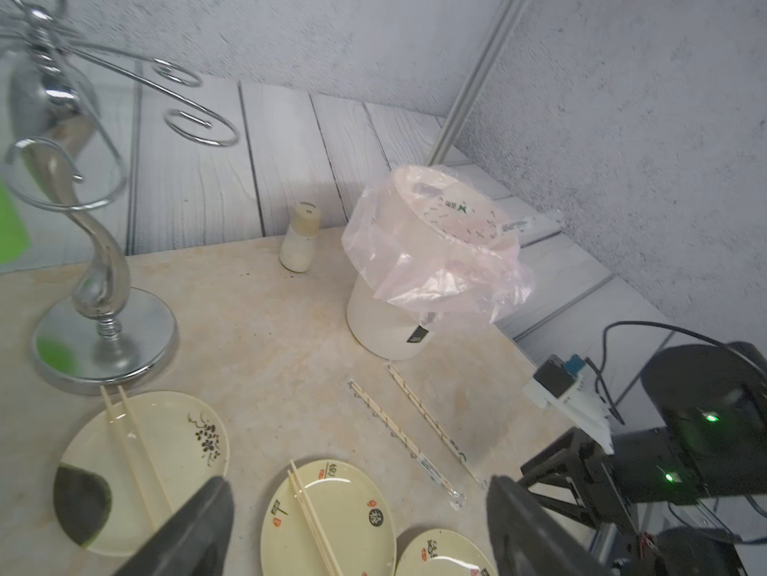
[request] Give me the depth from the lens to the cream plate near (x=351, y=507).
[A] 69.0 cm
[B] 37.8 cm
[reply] B
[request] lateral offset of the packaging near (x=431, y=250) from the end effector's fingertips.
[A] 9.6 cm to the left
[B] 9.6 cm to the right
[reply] B
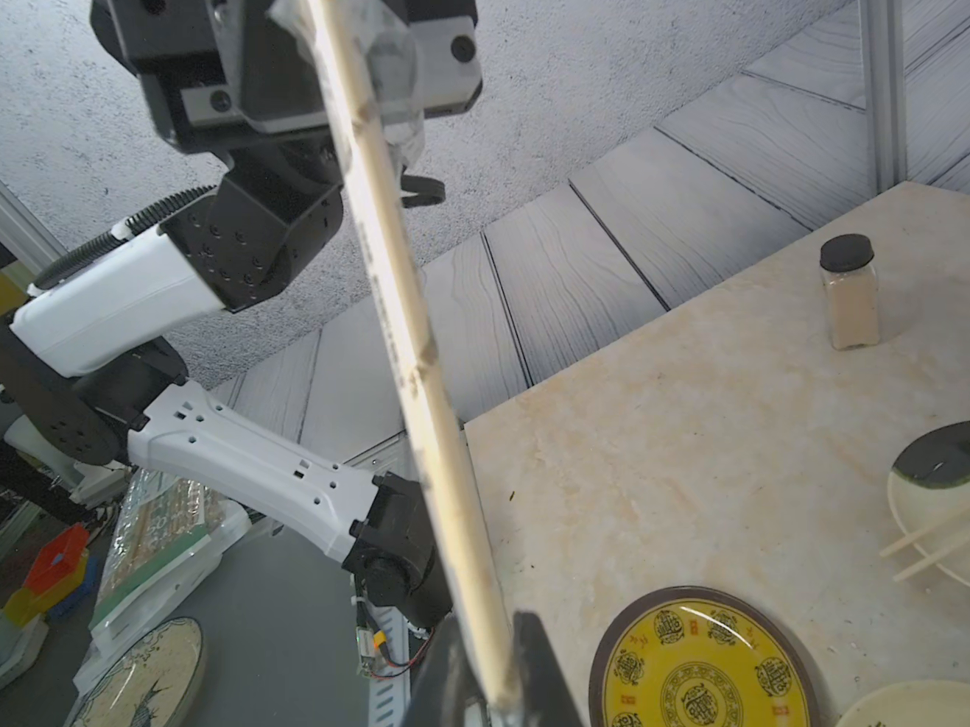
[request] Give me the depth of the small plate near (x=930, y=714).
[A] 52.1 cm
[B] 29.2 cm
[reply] B
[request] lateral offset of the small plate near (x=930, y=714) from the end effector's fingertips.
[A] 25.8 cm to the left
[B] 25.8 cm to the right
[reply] B
